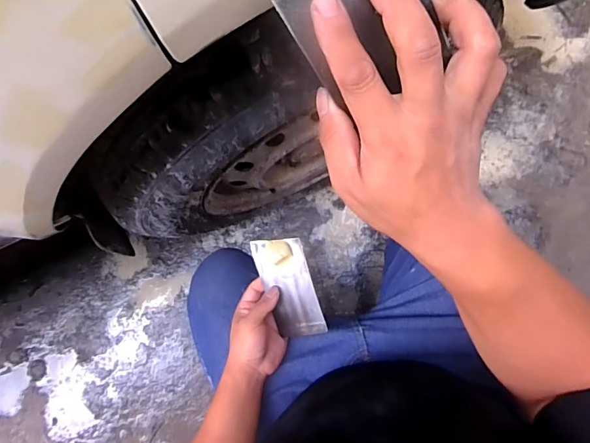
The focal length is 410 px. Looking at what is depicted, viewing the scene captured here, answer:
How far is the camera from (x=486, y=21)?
0.682ft

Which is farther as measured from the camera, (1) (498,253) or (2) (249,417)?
(2) (249,417)

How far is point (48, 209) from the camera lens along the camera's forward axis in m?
0.378

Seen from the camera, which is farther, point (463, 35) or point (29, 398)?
point (29, 398)

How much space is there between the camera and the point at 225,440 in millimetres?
473

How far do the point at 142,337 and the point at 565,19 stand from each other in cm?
119.7

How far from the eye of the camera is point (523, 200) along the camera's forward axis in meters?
0.898

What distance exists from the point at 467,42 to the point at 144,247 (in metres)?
0.890

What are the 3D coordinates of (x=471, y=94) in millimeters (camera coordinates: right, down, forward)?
(94, -68, 221)

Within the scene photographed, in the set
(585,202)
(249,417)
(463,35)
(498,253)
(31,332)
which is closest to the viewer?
(463,35)

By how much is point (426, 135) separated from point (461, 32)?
55 millimetres

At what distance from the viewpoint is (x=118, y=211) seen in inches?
19.72

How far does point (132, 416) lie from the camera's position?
0.935 m

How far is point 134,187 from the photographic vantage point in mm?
449

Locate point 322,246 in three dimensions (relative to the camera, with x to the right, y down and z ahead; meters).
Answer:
(0.061, 0.056, 0.922)

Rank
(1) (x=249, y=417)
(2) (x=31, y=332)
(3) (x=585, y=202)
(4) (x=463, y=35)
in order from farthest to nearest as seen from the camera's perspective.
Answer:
(2) (x=31, y=332) → (3) (x=585, y=202) → (1) (x=249, y=417) → (4) (x=463, y=35)

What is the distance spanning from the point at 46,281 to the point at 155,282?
274 millimetres

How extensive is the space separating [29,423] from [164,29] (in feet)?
3.524

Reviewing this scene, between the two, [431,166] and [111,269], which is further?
[111,269]

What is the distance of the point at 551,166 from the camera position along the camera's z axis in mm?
898

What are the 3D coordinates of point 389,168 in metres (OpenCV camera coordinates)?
(0.051, -0.029, 0.226)

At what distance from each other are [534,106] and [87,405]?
1.208 metres

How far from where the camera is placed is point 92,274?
3.207 feet
